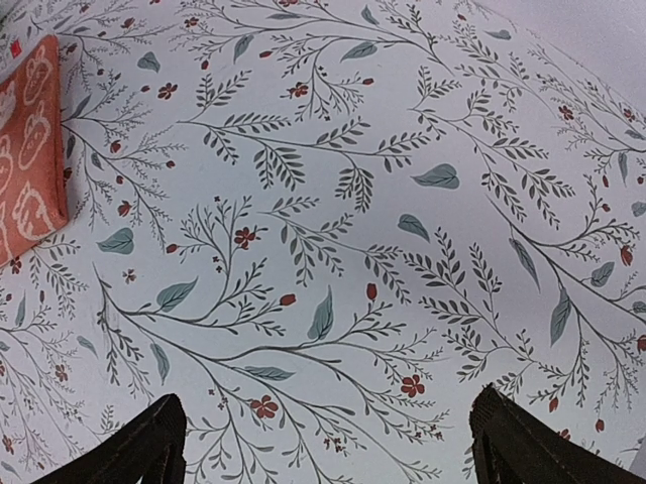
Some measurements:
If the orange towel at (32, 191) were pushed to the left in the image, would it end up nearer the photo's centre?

No.

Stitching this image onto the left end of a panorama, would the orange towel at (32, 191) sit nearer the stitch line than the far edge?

No.

